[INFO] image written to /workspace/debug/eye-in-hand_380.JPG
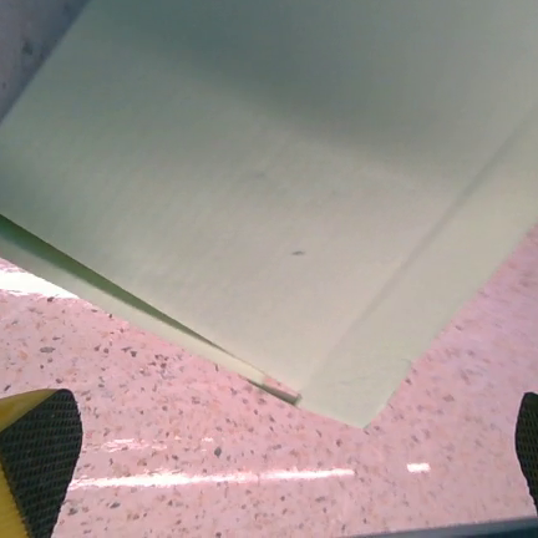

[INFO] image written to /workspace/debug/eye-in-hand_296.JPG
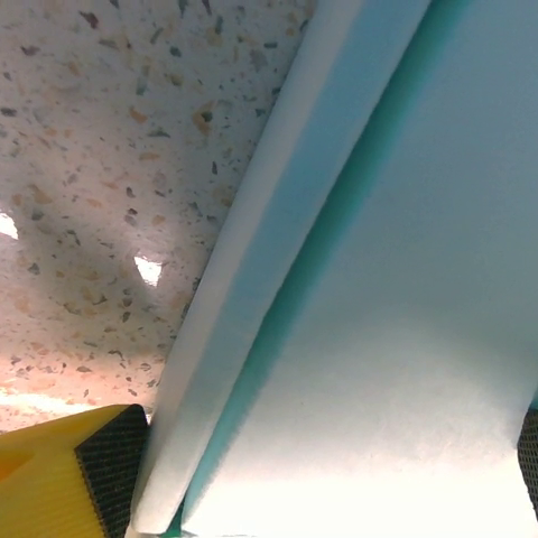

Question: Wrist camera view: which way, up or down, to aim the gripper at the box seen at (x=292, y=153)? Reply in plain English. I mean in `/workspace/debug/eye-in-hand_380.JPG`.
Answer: I'd say up.

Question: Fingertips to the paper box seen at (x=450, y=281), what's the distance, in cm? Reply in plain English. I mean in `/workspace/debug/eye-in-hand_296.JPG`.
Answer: roughly 4.4 centimeters

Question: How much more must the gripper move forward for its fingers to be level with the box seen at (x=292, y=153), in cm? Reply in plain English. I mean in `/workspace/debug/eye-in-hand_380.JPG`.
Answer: About 4.3 centimeters along the axis.

